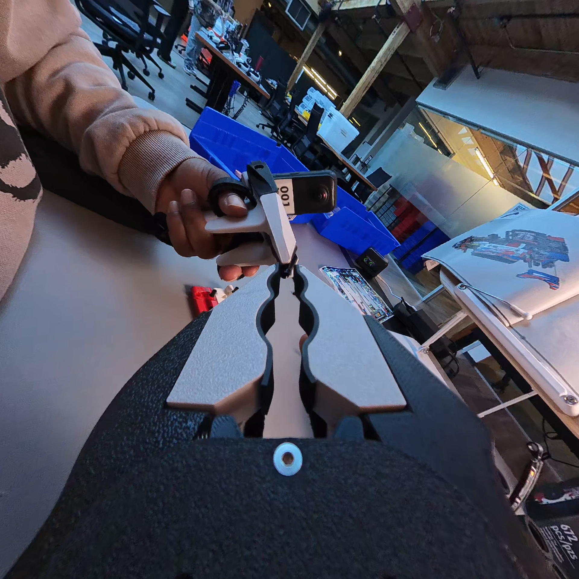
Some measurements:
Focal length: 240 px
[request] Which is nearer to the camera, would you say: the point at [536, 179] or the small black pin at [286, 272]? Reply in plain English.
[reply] The small black pin at [286, 272].
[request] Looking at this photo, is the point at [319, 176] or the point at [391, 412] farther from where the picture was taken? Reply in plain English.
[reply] The point at [319, 176], it's more distant.
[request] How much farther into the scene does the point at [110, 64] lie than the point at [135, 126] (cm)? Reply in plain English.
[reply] It's 217.2 centimeters deeper.
